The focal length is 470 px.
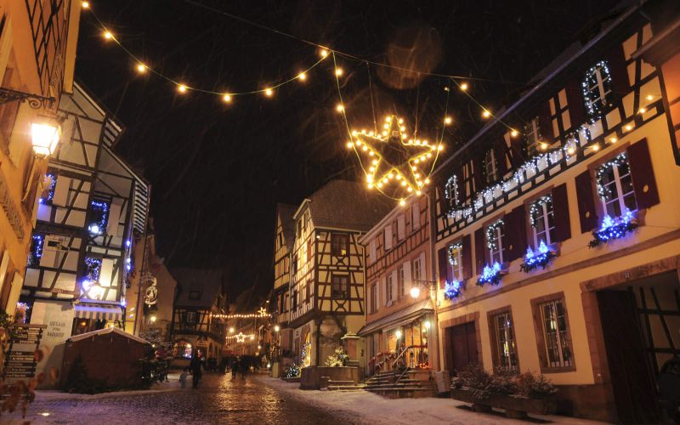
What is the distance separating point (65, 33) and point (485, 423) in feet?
48.9

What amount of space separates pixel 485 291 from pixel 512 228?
2.53m

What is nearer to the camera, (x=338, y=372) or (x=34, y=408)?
(x=34, y=408)

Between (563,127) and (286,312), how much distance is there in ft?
97.6

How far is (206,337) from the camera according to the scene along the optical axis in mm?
52562

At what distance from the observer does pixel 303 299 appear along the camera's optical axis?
33438 millimetres

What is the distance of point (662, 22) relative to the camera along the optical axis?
968 centimetres

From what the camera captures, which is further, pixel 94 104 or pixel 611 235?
pixel 94 104

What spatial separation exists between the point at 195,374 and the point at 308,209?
15120 millimetres

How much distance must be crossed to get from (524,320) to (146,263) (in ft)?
103

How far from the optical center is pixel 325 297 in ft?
99.2

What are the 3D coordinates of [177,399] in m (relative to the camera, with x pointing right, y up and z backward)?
(-5.27, -6.04, -15.25)

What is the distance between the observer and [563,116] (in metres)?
13.0

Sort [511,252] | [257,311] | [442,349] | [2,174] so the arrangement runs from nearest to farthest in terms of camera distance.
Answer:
[2,174], [511,252], [442,349], [257,311]

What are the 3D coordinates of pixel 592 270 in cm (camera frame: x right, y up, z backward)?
(610, -141, -1141)

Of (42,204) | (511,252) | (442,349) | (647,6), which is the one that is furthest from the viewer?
(42,204)

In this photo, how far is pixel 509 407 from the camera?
1127cm

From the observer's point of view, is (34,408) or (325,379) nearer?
(34,408)

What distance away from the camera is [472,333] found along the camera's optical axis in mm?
16500

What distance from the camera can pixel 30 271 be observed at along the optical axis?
2044cm

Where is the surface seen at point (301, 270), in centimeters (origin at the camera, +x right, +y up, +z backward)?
(-288, -433, -3503)

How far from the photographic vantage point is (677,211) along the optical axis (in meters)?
9.33

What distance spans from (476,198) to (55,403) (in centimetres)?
1442
